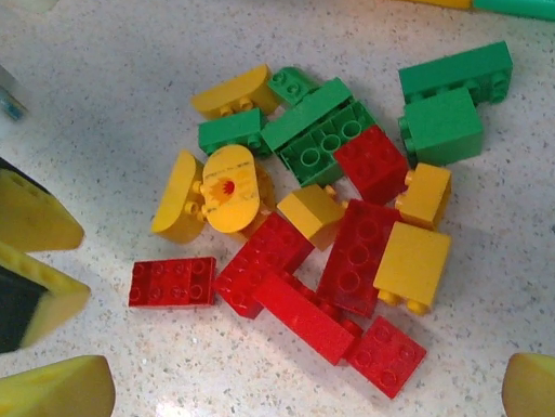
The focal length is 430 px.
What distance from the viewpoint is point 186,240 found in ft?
1.021

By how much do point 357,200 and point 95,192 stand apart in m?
0.233

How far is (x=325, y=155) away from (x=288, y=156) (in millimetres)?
25

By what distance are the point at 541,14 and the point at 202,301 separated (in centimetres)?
27.4

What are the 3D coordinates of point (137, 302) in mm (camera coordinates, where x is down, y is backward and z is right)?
(64, -290, -95)

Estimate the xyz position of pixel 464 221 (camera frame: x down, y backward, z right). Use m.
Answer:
(0.008, -0.248, 0.112)

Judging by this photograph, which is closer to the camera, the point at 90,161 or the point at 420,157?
the point at 420,157

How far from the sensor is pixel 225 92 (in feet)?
1.019

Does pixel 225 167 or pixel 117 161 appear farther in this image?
pixel 117 161

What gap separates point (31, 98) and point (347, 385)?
419 mm

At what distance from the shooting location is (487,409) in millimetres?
211

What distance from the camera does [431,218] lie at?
22.7cm

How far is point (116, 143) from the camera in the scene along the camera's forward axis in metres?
0.380

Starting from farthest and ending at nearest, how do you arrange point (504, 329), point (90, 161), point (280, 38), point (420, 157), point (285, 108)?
point (90, 161) → point (280, 38) → point (285, 108) → point (420, 157) → point (504, 329)

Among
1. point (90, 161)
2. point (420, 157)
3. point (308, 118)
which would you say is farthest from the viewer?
point (90, 161)

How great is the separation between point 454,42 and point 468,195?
0.378 feet

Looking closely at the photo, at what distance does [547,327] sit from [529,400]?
16.5 cm

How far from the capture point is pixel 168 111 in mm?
370

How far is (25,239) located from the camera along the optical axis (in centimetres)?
27.2

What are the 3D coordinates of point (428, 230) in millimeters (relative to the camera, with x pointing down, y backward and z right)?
(12, -224, 82)

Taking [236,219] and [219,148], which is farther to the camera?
[219,148]

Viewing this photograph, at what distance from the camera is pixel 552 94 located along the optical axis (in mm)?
255

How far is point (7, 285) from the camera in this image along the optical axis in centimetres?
19.1
